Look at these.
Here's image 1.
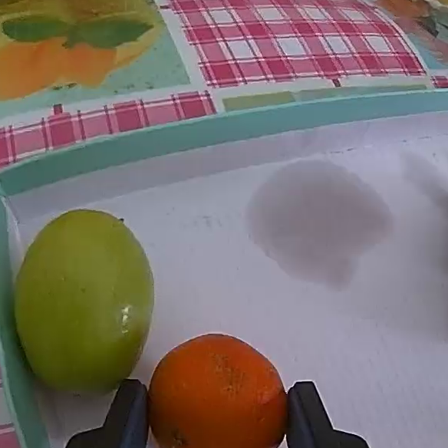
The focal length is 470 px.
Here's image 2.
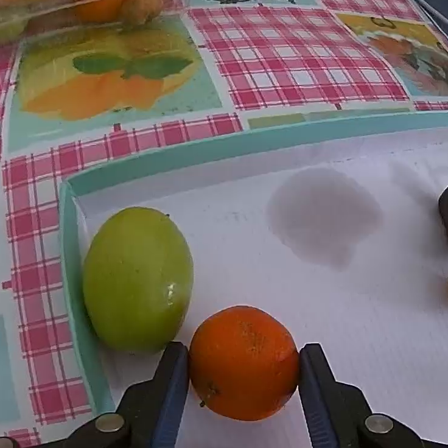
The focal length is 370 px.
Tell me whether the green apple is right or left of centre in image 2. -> left
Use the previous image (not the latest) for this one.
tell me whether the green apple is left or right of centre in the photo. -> left
